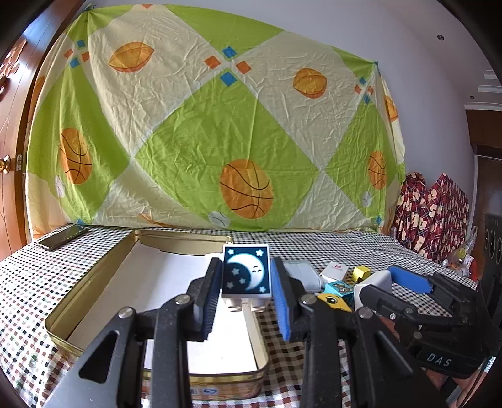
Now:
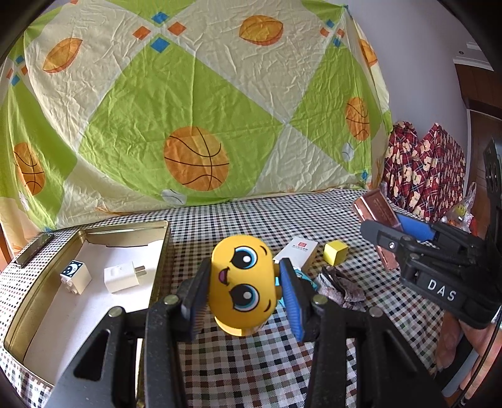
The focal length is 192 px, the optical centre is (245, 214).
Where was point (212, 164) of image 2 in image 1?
[260, 196]
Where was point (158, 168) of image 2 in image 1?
[213, 190]
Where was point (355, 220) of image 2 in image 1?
[371, 255]
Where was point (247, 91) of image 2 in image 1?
[295, 138]
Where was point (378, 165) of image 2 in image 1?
[389, 212]
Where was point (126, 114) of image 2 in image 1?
[191, 135]
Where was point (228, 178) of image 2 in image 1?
[270, 210]
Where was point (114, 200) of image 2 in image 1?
[160, 211]
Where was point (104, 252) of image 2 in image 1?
[159, 255]
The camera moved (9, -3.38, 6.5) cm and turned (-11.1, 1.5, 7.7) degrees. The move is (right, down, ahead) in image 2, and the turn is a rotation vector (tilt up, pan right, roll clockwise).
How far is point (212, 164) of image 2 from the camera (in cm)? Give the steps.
Match in image 1: (260, 196)
Lens distortion: small
With the camera's turn undone = (260, 196) rotated by (11.1, -1.5, -7.7) degrees = (250, 156)
Shift in x = 250 - 212 = 38 px
Pixels from centre = 250 - 245 = 5 px
Depth = (focal length · move right - pixels from centre · move ahead) / shift = (192 · 9 - 5 · 6.5) / 38 = (1728 - 32.5) / 38 = 1695.5 / 38 = 44.6 cm
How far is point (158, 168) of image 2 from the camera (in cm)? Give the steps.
Match in image 1: (213, 190)
Lens distortion: too large to triangulate
Depth ≈ 39.9 cm
